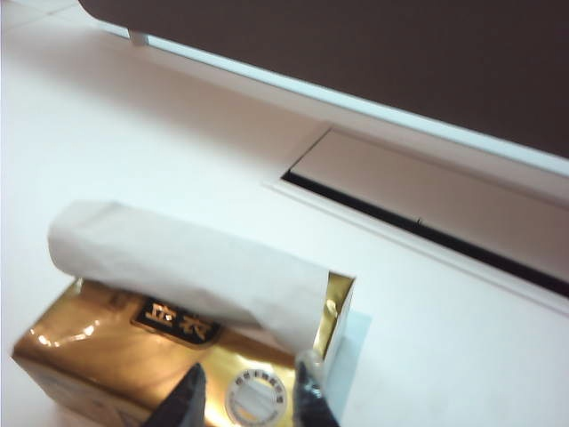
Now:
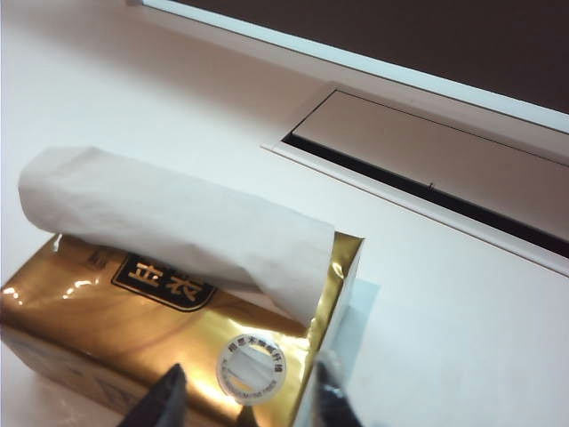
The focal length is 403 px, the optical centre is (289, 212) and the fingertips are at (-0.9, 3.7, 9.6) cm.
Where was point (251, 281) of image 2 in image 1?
[255, 321]
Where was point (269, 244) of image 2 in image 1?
[271, 288]
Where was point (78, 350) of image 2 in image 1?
[102, 385]
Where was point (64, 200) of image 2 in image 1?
[89, 250]
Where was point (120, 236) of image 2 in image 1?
[139, 281]
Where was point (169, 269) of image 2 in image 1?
[181, 309]
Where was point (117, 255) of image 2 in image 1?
[135, 297]
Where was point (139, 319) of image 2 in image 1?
[155, 356]
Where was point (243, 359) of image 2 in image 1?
[248, 392]
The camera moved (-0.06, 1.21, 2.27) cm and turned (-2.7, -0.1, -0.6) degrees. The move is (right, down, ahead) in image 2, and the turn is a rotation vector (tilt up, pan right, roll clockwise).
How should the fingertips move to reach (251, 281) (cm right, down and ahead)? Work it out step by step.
Same point in image 1: (255, 321)
Lens distortion: small
Corrected for the turn = (255, 321) rotated by (2.7, 0.1, 0.6) degrees = (255, 300)
Disparity in y = 300 - 281 = 19 px
Pixels from centre = 300 - 212 = 88 px
Depth = (focal length · move down - pixels from centre · move ahead) / disparity = (403 · 1.21 - 88 · 2.27) / 19 = (487.63 - 199.76) / 19 = 287.87 / 19 = 15.2 cm
Right of the camera = (x - centre x) · depth / focal length = (251 - 289) · 15.2 / 403 = -1.4 cm
Down from the camera = (y - centre y) · depth / focal length = (281 - 212) · 15.2 / 403 = 2.6 cm
Offset = (right, down, depth) - fingertips = (-1.4, 2.6, 15.2) - (-0.9, 3.7, 9.6) = (-0.5, -1.1, 5.6) cm
Would closing now pinch that exact spot? no
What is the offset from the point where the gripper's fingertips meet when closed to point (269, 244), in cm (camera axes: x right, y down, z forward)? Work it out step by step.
Same point in image 1: (271, 288)
Lens distortion: small
Corrected for the turn = (271, 288) rotated by (2.7, 0.1, 0.6) degrees = (271, 268)
Disparity in y = 268 - 244 = 24 px
Pixels from centre = 268 - 212 = 56 px
Depth = (focal length · move down - pixels from centre · move ahead) / disparity = (403 · 1.21 - 56 · 2.27) / 24 = (487.63 - 127.12) / 24 = 360.51 / 24 = 15.0 cm
Right of the camera = (x - centre x) · depth / focal length = (269 - 289) · 15.0 / 403 = -0.7 cm
Down from the camera = (y - centre y) · depth / focal length = (244 - 212) · 15.0 / 403 = 1.2 cm
Offset = (right, down, depth) - fingertips = (-0.7, 1.2, 15.0) - (-0.9, 3.7, 9.6) = (0.2, -2.5, 5.4) cm
Would closing now pinch that exact spot? no
